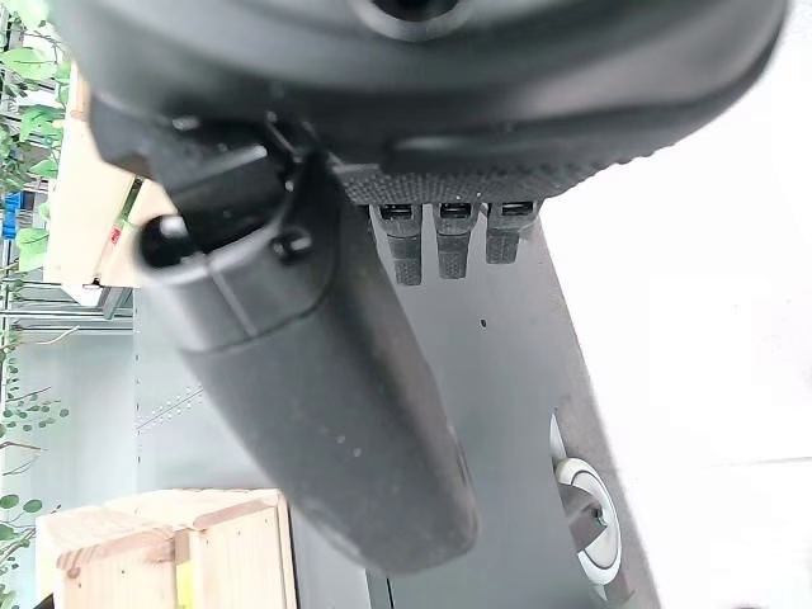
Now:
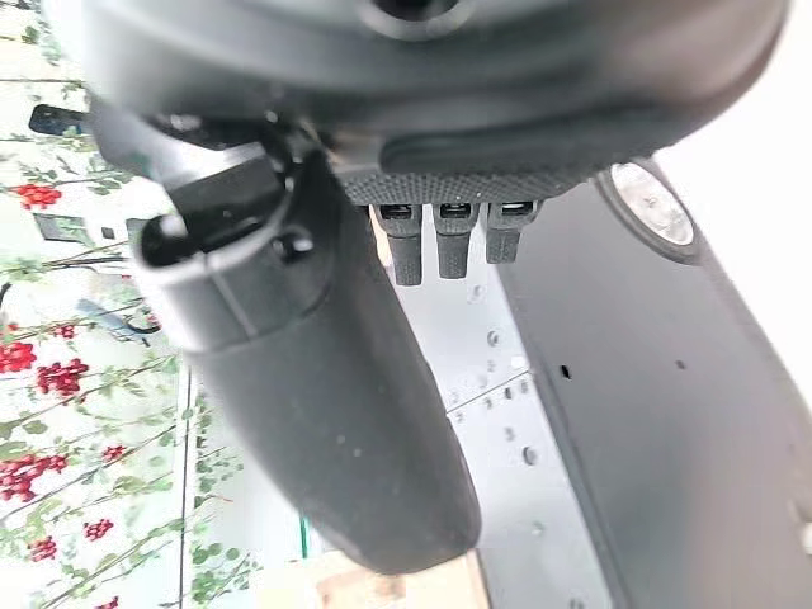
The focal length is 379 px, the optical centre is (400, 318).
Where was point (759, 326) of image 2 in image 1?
[559, 306]
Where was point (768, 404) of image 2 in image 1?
[552, 369]
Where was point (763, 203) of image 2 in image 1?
[580, 201]
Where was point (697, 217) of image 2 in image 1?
hidden
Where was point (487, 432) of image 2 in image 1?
hidden
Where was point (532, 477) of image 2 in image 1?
hidden
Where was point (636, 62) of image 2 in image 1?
on the gripper
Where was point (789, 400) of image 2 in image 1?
[570, 367]
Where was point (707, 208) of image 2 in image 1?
hidden
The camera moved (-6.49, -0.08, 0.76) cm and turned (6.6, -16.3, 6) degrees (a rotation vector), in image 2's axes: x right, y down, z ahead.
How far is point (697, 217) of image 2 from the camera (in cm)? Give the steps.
Match in image 1: hidden, so can't triangulate
Estimated depth ≈ 54.3 cm
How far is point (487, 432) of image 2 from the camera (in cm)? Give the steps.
Match in image 1: hidden, so can't triangulate
Estimated depth ≈ 32.4 cm
